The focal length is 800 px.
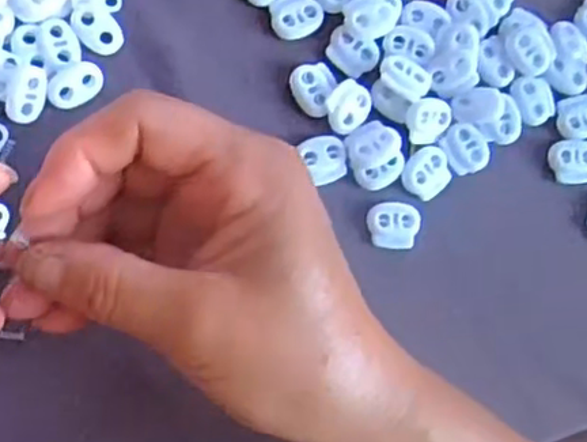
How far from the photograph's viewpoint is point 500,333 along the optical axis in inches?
14.08

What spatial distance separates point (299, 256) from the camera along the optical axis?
22.5 centimetres

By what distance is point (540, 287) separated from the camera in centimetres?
36.8

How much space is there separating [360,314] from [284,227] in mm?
39

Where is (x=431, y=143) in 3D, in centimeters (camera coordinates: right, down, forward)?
(5.9, -3.3, 34.7)

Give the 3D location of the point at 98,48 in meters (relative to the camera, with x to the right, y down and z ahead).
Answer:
(-0.078, -0.069, 0.318)

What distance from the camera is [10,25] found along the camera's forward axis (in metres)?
0.305

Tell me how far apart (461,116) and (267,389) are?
17.7 cm

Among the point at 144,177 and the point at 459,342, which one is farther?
the point at 459,342

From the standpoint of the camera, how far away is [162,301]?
0.220 m

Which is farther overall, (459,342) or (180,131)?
(459,342)

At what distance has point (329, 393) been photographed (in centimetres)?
22.8

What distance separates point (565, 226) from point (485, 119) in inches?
2.56

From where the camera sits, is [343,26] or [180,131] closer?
[180,131]

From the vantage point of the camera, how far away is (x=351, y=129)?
33.6 centimetres

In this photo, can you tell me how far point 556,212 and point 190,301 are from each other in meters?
0.213

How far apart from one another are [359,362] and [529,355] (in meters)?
0.152

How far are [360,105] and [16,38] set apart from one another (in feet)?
0.464

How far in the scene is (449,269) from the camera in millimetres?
354

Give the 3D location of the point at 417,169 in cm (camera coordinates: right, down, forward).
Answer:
(5.2, -2.2, 34.3)

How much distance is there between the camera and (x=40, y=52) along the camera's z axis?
0.310 metres
